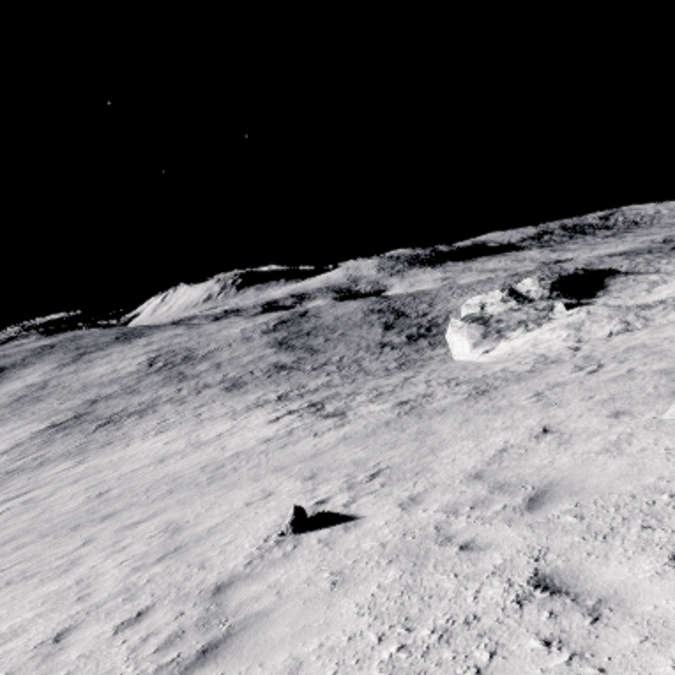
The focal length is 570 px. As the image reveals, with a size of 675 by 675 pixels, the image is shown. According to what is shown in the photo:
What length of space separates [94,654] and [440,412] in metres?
12.1

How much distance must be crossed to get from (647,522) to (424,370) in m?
34.9

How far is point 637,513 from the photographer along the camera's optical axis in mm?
6038

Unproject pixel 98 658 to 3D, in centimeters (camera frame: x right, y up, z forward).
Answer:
(-267, -354, 610)

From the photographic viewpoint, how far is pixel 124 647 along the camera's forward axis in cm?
620

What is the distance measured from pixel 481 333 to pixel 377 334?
86.4 feet

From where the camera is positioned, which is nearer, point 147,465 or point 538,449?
point 538,449

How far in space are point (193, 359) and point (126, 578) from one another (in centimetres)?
7037

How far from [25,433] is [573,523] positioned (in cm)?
5797

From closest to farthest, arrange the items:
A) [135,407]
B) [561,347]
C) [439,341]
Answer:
[561,347] → [135,407] → [439,341]

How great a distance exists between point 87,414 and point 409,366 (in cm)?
3303

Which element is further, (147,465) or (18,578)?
(147,465)

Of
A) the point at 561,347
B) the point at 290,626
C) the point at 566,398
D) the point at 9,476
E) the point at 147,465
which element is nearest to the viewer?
the point at 290,626

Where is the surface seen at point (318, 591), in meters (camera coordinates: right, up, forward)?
(-0.26, -2.73, 6.33)

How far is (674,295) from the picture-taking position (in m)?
35.6

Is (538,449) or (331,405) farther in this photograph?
(331,405)

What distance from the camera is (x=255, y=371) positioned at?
198 ft

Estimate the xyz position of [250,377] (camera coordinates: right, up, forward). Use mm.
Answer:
(-9351, -4132, 57706)

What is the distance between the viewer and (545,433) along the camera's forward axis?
34.6ft

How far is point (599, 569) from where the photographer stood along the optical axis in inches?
200

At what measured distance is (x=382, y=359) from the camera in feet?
179

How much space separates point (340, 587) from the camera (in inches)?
247

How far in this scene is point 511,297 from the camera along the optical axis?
51158 mm
